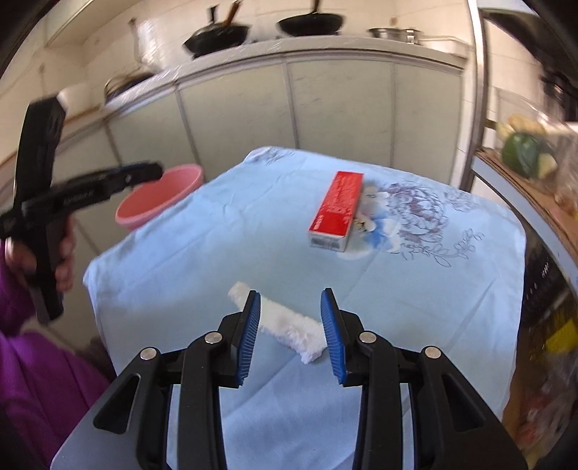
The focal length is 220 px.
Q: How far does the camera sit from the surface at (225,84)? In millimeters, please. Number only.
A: 614
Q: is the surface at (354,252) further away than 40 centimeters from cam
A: No
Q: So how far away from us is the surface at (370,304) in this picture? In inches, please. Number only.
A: 7.3
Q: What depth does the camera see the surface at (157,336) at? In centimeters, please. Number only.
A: 18.1
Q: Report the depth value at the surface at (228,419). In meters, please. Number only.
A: 0.120
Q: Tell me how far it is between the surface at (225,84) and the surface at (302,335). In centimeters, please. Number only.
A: 79.6
